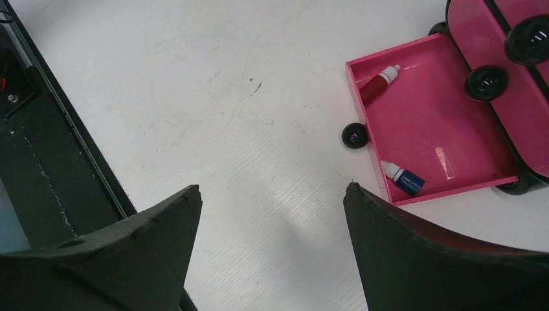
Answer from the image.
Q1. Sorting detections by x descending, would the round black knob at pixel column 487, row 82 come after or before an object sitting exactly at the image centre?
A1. before

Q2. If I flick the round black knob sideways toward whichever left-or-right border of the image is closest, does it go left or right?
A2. right

